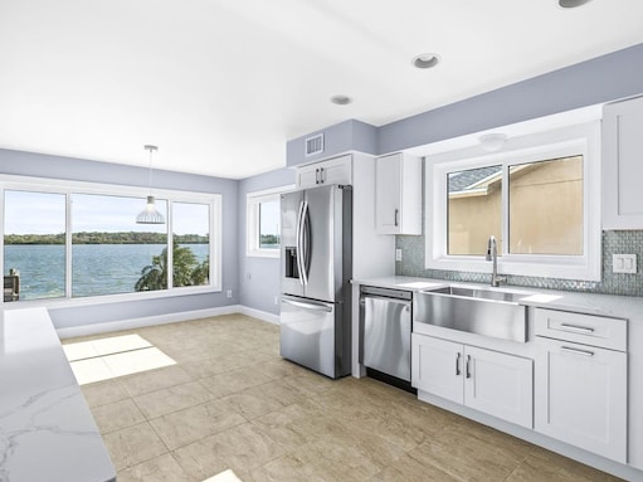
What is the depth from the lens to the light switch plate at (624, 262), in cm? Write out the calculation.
Edge pixels: (611, 263), (636, 263)
Physical size across the line of sight ≈ 16.6 cm
Size in pixels = 636 - 611 = 25 px
Focal length ≈ 380 px
Distance from the camera = focal length × physical size / size in pixels = 380 × 16.6 / 25 = 252.3 cm
